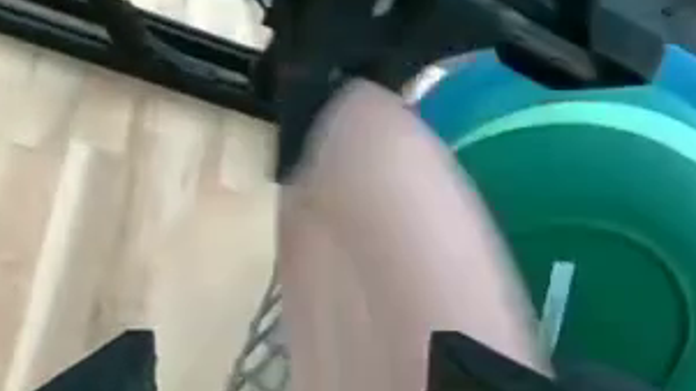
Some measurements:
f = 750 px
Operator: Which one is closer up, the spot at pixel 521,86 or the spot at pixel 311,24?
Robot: spot at pixel 311,24
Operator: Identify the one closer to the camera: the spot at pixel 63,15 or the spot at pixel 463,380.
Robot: spot at pixel 463,380
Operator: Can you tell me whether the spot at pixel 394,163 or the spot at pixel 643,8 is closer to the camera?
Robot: spot at pixel 394,163
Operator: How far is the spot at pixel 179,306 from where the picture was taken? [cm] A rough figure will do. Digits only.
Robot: 54
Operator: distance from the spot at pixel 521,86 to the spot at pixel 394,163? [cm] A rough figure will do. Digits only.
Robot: 35
